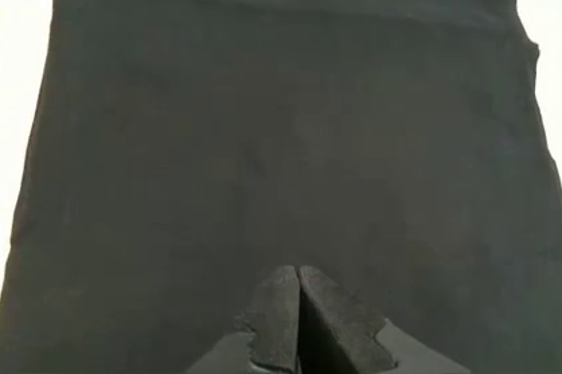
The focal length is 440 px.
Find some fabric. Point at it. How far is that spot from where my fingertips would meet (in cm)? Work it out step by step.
Where the fingertips would meet: at (300, 283), depth ≈ 10.9 cm
Fabric: at (287, 120), depth ≈ 18.7 cm
Ahead = object depth - fingertip depth = 18.7 - 10.9 = 7.8 cm
Right of the fingertips ≈ 0.2 cm
Down from the fingertips ≈ -5.7 cm
Distance = √(ahead² + right² + down²) = √(7.8² + 0.2² + (-5.7)²) = 9.7 cm
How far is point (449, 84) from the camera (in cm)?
20.5
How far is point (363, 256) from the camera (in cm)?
17.3
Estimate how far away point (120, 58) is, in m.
0.179
